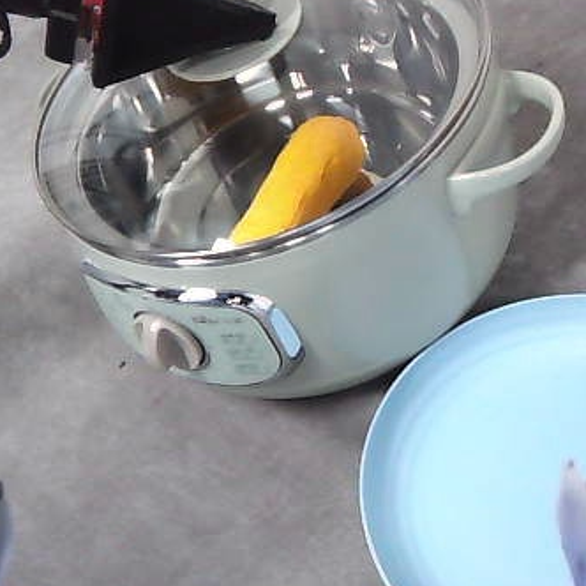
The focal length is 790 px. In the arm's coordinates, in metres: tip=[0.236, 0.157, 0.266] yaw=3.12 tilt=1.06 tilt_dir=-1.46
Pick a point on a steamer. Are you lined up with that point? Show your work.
Steamer: pixel (313, 299)
Where the gripper would land if it went straight down: below the image
Offset right in the image ~ -0.024 m
Offset up in the image ~ 0.182 m
Image right, in the arm's axes = (cos(yaw), sin(yaw)) = (cos(3.12), sin(3.12)) = (-1.000, 0.022)
Image up, in the arm's axes = (-sin(yaw), cos(yaw)) = (-0.022, -1.000)
Move = offset right * image right + offset up * image up = -0.024 * (-1.000, 0.022) + 0.182 * (-0.022, -1.000) = (0.020, -0.183) m
Target = tip + move = (0.236, 0.157) + (0.020, -0.183) = (0.256, -0.026) m
Distance to move = sqrt(0.020**2 + (-0.183)**2) = 0.184 m
Lined up (within 0.02 m)? 0.184 >= 0.02, so no
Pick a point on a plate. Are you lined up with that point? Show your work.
Plate: pixel (525, 440)
Where the gripper would land if it went straight down: below the image
Offset right in the image ~ 0.064 m
Offset up in the image ~ 0.149 m
Image right, in the arm's axes = (cos(yaw), sin(yaw)) = (cos(3.12), sin(3.12)) = (-1.000, 0.022)
Image up, in the arm's axes = (-sin(yaw), cos(yaw)) = (-0.022, -1.000)
Move = offset right * image right + offset up * image up = 0.064 * (-1.000, 0.022) + 0.149 * (-0.022, -1.000) = (-0.067, -0.148) m
Target = tip + move = (0.236, 0.157) + (-0.067, -0.148) = (0.169, 0.009) m
Distance to move = sqrt((-0.067)**2 + (-0.148)**2) = 0.162 m
Lined up (within 0.02 m)? 0.162 >= 0.02, so no
